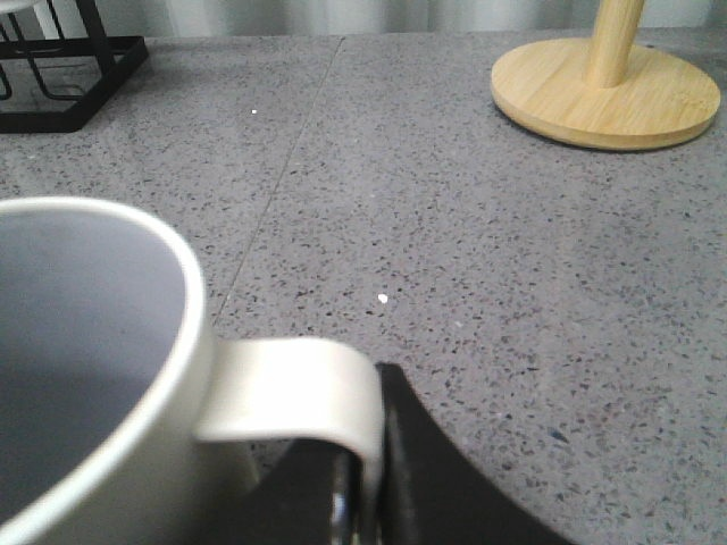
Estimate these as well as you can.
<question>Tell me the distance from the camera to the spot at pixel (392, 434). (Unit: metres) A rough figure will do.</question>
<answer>0.09</answer>
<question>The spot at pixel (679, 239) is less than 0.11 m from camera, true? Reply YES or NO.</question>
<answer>NO.</answer>
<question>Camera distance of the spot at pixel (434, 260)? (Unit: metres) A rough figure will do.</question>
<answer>0.23</answer>
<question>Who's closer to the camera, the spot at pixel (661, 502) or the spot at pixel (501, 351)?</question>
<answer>spot at pixel (661, 502)</answer>
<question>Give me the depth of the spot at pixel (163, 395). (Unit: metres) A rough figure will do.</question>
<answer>0.07</answer>
